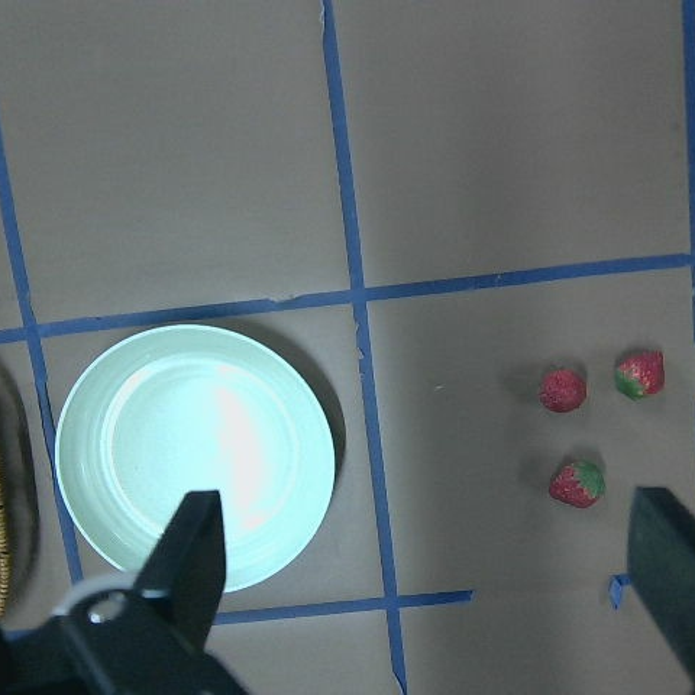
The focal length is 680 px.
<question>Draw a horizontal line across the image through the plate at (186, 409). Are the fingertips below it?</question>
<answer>yes</answer>
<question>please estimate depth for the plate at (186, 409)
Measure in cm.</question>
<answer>49.0</answer>
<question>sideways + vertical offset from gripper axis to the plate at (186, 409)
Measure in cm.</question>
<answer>left by 15.7, down by 7.5</answer>
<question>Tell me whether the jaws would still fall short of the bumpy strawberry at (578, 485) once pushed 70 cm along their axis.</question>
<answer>no</answer>
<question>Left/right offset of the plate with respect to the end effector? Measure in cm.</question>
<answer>left by 15.7</answer>
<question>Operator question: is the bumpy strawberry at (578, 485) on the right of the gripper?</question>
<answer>yes</answer>
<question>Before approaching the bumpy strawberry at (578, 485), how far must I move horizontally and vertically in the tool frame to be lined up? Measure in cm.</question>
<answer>right by 12.2, down by 12.2</answer>
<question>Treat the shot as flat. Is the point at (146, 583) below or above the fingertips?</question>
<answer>below</answer>
